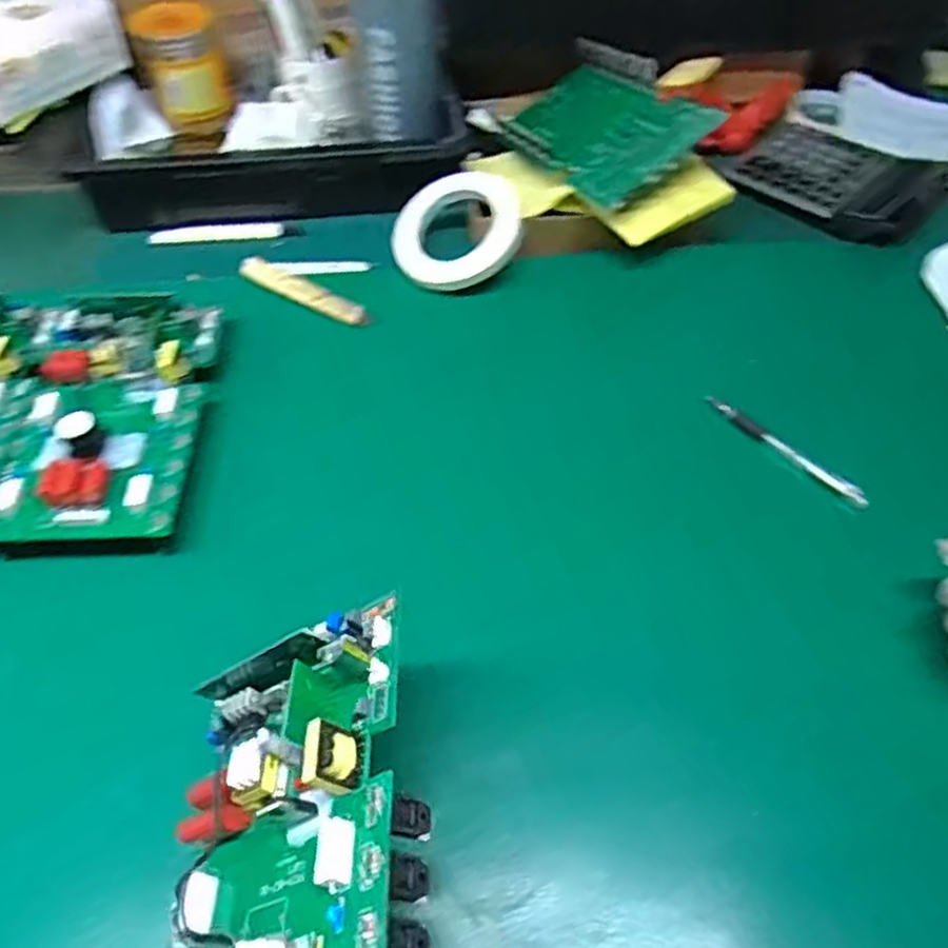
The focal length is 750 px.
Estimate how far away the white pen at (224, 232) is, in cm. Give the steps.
Edges: (147, 237), (301, 229)
Real span across the view ~ 14.8 cm
Span in pixels = sqrt((301 - 147)**2 + (237 - 229)**2) = 154 px
Distance = focal length * real span / span in pixels = 750 * 14.8 / 154 = 72.1 cm
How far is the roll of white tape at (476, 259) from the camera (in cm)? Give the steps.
Edges: (391, 232), (522, 231)
Real span across the view ~ 11.8 cm
Span in pixels = sqrt((522 - 391)**2 + (232 - 231)**2) = 131 px
Distance = focal length * real span / span in pixels = 750 * 11.8 / 131 = 67.6 cm
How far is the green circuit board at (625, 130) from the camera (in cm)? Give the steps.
Edges: (499, 124), (724, 112)
Real span across the view ~ 21.2 cm
Span in pixels = sqrt((724 - 499)**2 + (124 - 112)**2) = 225 px
Distance = focal length * real span / span in pixels = 750 * 21.2 / 225 = 70.7 cm
